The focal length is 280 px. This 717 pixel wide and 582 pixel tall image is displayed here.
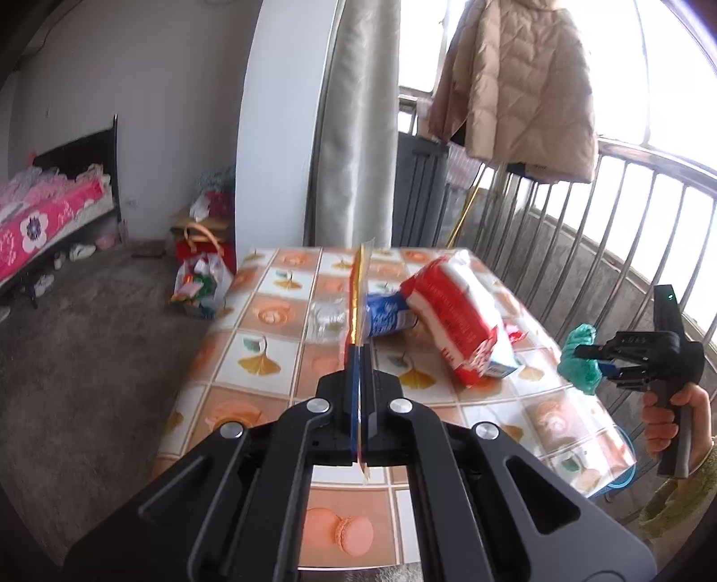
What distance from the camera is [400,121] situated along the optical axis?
1.428 meters

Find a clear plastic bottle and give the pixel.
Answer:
(327, 322)

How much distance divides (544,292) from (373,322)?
1.215 m

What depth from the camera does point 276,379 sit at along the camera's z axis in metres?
0.298

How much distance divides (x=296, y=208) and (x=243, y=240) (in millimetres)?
268

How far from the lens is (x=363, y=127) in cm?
87.6

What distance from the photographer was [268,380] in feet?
0.961

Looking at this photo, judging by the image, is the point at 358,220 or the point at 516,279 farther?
the point at 516,279

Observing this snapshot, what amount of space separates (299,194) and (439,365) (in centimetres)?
83.5

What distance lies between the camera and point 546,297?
1.142 m

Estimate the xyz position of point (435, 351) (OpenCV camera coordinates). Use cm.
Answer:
(11.1, 9.7, 38.7)

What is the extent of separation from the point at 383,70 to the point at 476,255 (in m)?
1.410

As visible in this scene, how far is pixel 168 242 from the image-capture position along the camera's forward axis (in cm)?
151.6

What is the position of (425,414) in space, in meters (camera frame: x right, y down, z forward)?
(0.019, 0.038, 0.073)

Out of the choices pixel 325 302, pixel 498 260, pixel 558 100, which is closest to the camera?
pixel 325 302

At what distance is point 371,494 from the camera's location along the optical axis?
0.194 meters

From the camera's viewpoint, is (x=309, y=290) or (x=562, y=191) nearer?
(x=309, y=290)

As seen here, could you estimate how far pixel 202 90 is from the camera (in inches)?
45.86
